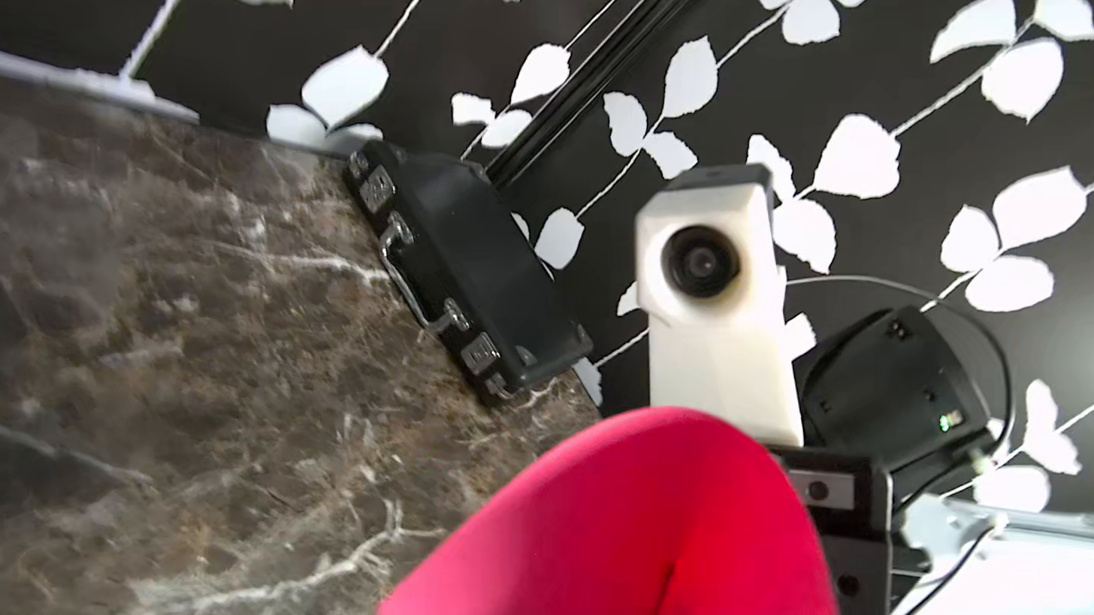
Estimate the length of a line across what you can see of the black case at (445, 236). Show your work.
Actual span ≈ 28.6 cm
Edge pixels: (385, 142), (537, 382)
Span in pixels = √((537 − 385)² + (382 − 142)²) = 284 px
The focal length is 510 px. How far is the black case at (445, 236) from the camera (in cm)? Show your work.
Distance = focal length × actual span ÷ span in pixels = 510 × 28.6 ÷ 284 = 51.4 cm
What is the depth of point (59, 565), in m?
0.24
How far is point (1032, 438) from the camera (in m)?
0.63
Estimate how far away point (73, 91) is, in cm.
36.1
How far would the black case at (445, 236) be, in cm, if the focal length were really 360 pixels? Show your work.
Distance = focal length × actual span ÷ span in pixels = 360 × 28.6 ÷ 284 = 36.3 cm
